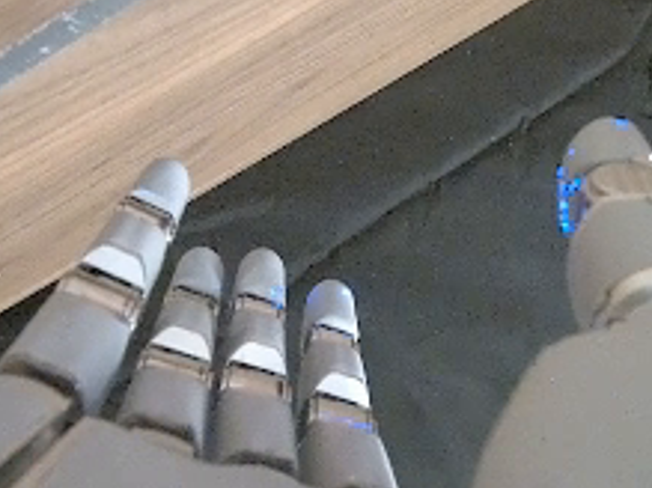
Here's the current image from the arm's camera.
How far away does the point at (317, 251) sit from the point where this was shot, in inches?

Approx. 20.7 inches.

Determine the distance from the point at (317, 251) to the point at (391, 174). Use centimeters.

Approx. 8.0 centimeters.

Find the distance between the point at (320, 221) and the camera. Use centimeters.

Approx. 52.8 centimeters.

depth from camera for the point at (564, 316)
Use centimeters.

Approx. 49.5 centimeters.

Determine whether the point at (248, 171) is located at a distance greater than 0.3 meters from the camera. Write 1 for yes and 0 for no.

1

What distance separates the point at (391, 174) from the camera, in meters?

Approx. 0.525 meters.

